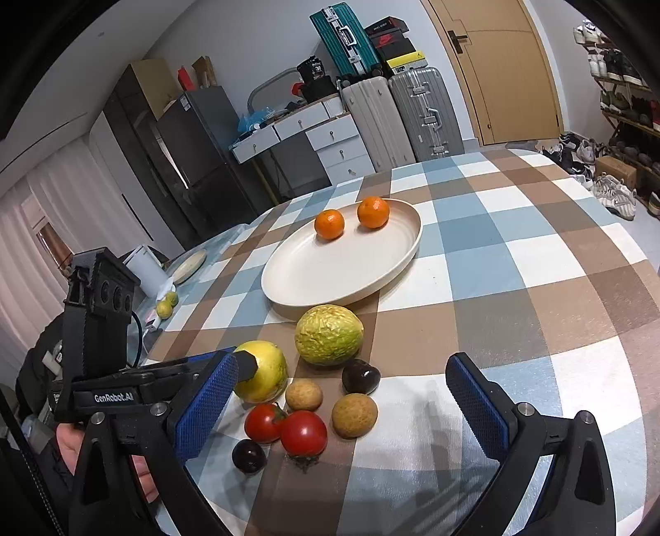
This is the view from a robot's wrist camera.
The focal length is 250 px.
Input: which of the wrinkled yellow-green fruit at 328,332 and the white plate at 310,270 does the camera see from farther away
A) the white plate B) the wrinkled yellow-green fruit
Output: A
Input: Any idea how wide the wrinkled yellow-green fruit at 328,332 is?
A) 0.023 meters B) 0.033 meters C) 0.048 meters
Output: C
Input: Please compute the straight-line distance between the wrinkled yellow-green fruit at 328,332 and the white plate at 310,270.
A) 0.316 meters B) 0.151 meters
Output: B
